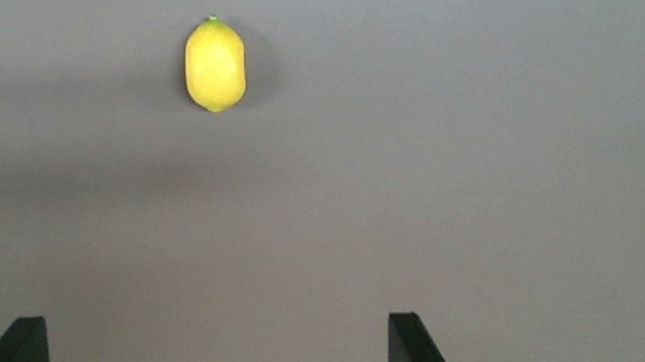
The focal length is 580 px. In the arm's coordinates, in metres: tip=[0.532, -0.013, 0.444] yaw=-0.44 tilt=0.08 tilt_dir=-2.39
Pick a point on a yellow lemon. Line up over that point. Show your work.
Yellow lemon: pixel (216, 48)
Spot straight below the gripper: (255, 88)
Gap right in the image ~ -0.034 m
Gap up in the image ~ 0.047 m
Image right, in the arm's axes = (cos(yaw), sin(yaw)) = (cos(-0.44), sin(-0.44)) = (0.905, -0.426)
Image up, in the arm's axes = (-sin(yaw), cos(yaw)) = (0.426, 0.905)
Move = gap right * image right + gap up * image up = -0.034 * (0.905, -0.426) + 0.047 * (0.426, 0.905) = (-0.011, 0.057) m
Goal = tip + move = (0.532, -0.013) + (-0.011, 0.057) = (0.521, 0.044) m
Length of the move = sqrt((-0.011)**2 + 0.057**2) = 0.058 m
Lined up to begin with (within 0.02 m)? 0.058 >= 0.02, so no
